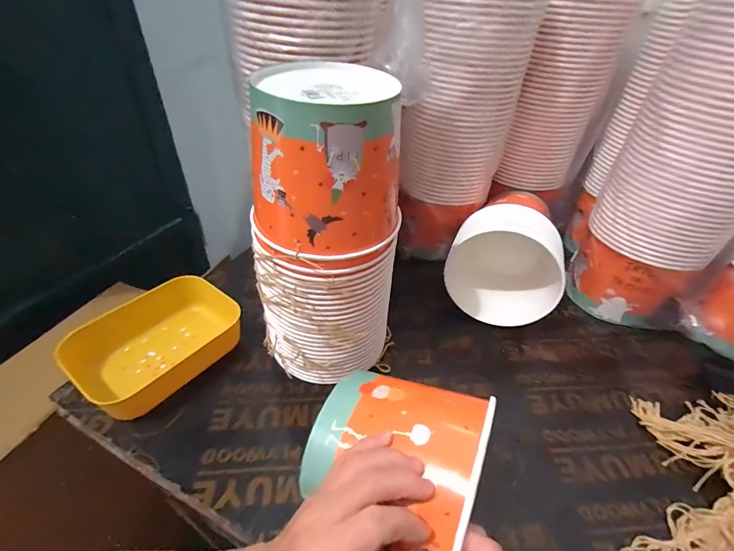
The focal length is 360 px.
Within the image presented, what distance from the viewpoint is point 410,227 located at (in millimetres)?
651

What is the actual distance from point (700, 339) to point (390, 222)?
1.810 ft

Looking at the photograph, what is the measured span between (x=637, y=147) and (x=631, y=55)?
0.217 m

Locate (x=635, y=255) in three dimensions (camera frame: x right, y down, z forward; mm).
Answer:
(372, -27, 495)

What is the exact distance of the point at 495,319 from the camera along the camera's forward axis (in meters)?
0.568

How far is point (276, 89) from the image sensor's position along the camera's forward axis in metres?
0.303

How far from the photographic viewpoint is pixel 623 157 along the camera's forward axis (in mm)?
507

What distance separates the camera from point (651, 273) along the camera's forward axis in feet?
1.734

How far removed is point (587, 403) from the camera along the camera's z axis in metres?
0.478

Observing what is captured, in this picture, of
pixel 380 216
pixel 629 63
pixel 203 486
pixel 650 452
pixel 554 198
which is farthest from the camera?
pixel 554 198

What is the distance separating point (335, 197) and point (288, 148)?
54mm

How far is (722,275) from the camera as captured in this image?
51.9 centimetres

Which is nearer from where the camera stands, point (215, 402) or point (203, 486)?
point (203, 486)

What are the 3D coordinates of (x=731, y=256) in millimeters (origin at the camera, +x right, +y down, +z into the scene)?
(521, -27, 510)

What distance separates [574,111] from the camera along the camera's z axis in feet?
1.956

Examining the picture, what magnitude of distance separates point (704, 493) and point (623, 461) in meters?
0.075

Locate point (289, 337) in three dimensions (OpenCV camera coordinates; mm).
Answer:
(-93, 74, 429)

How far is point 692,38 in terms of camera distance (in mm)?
418

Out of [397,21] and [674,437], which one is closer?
[397,21]

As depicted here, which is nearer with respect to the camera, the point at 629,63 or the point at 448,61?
the point at 448,61

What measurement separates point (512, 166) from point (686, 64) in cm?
25.1

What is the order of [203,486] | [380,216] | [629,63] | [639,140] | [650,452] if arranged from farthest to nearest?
[629,63] > [639,140] > [650,452] > [203,486] > [380,216]

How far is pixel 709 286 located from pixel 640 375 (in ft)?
0.558
